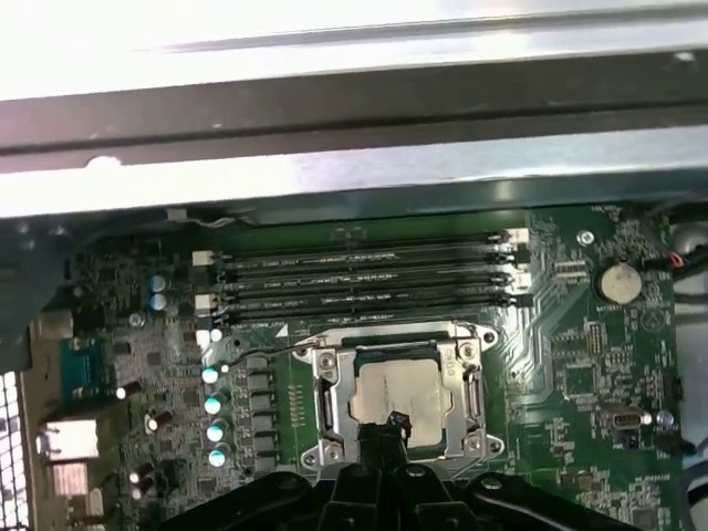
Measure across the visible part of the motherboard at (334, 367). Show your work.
True size ~ 30.9 cm
Edges: (62, 367), (676, 368)
Size in pixels = sqrt((676 - 62)**2 + (368 - 367)**2) = 614 px
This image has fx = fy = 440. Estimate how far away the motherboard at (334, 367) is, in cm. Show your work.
Depth = focal length * true size / size in pixels = 440 * 30.9 / 614 = 22.1 cm
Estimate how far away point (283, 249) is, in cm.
22.0
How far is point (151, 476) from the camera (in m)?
0.217
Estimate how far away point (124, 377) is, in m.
0.223
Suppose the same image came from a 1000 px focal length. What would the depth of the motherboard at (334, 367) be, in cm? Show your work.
Depth = focal length * true size / size in pixels = 1000 * 30.9 / 614 = 50.3 cm
